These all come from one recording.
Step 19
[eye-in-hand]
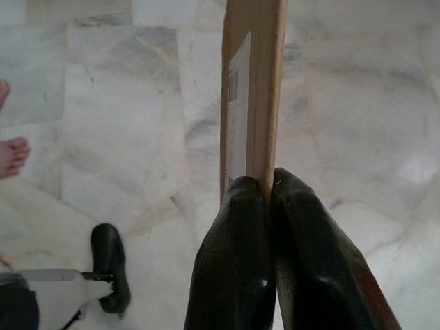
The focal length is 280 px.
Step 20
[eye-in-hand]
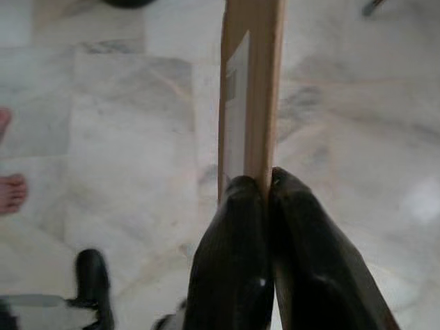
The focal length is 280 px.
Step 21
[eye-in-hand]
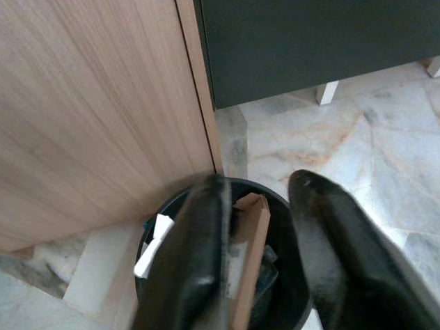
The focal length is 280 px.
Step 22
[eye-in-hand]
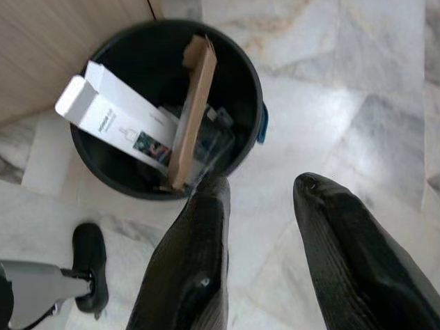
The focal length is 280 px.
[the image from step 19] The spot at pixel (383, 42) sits eight hundred twelve millimetres from the camera.
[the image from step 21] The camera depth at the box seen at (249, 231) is five hundred fifteen millimetres.
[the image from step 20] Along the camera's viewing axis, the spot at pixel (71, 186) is seven hundred millimetres out.
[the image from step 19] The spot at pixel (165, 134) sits seven hundred twenty-six millimetres from the camera.
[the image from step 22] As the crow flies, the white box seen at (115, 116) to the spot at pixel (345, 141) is five hundred thirty-one millimetres.
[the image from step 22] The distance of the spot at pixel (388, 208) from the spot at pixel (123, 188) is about five hundred ninety-eight millimetres.
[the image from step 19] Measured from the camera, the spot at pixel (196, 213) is six hundred seventy-seven millimetres away.
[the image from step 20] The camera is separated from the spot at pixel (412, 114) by seven hundred ninety-three millimetres.
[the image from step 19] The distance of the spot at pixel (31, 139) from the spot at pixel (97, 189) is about two hundred forty-three millimetres.
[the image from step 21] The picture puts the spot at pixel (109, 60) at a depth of two hundred sixty-eight millimetres.
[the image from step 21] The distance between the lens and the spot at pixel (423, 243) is seven hundred millimetres.
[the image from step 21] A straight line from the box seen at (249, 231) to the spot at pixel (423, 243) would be four hundred ninety-four millimetres long.
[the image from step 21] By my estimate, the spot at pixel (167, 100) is three hundred forty-two millimetres from the camera.
